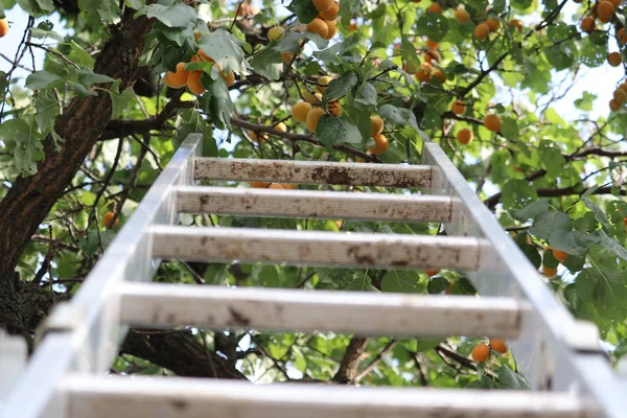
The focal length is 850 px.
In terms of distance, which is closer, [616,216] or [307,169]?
[307,169]

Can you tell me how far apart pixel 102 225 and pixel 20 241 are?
885mm

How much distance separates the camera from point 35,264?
375 centimetres

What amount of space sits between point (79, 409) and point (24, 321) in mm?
1967

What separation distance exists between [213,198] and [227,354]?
7.06 ft

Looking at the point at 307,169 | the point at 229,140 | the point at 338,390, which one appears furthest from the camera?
the point at 229,140

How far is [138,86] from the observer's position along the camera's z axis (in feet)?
12.4

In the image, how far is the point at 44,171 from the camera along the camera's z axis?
282 centimetres

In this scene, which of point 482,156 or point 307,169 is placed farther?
point 482,156

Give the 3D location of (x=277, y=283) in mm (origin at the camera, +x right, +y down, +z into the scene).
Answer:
(-139, 289, 3268)

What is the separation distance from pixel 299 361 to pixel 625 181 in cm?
184

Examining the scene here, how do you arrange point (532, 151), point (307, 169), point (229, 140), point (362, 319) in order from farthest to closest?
point (532, 151)
point (229, 140)
point (307, 169)
point (362, 319)

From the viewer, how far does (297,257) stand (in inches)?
55.7

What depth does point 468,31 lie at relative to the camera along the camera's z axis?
3.90 m

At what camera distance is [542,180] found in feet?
13.5

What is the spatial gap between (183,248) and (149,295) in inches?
10.3

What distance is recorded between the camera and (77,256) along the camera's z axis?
384 centimetres

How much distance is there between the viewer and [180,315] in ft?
3.84

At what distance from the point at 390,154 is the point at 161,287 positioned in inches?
68.6

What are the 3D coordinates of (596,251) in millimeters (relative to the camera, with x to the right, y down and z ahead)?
(859, 129, 2570)

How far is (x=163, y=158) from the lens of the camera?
3375 millimetres

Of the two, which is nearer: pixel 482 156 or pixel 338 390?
pixel 338 390

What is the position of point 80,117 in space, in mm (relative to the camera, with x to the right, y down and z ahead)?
(-791, -311, 2879)
